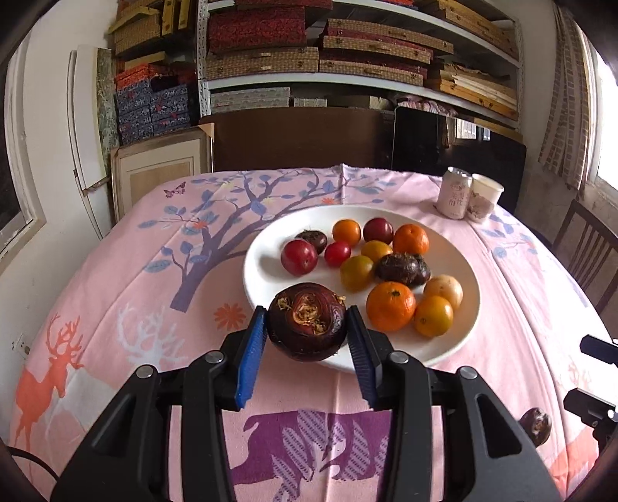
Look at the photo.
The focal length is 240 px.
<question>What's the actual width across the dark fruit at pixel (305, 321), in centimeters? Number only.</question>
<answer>3.7</answer>
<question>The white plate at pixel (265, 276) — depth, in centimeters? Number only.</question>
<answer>24.0</answer>
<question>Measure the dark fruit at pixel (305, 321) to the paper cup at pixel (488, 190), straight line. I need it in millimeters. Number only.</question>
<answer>433</answer>
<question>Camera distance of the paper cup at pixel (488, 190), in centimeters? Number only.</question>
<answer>33.3</answer>
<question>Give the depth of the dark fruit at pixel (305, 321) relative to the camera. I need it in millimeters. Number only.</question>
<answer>107</answer>
